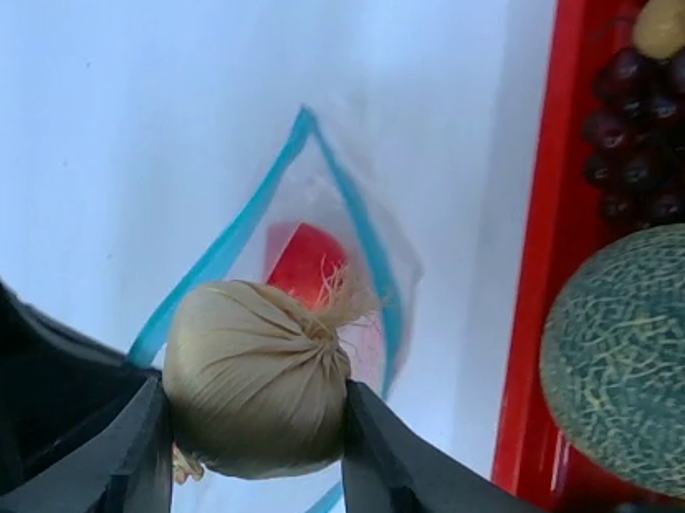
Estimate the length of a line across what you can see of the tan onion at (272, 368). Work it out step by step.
Physical size ≈ 4.0 cm
Edge pixels: (262, 284), (286, 476)
Size in the image = √((286 − 262)² + (476 − 284)²) = 193 px
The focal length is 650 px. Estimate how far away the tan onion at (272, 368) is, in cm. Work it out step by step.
Depth = focal length × physical size ÷ size in the image = 650 × 4.0 ÷ 193 = 13.5 cm
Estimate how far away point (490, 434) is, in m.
0.396
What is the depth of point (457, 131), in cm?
41.3
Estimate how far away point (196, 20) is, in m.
0.528
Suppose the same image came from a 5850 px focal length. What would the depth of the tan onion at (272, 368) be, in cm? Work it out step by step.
Depth = focal length × physical size ÷ size in the image = 5850 × 4.0 ÷ 193 = 121.2 cm
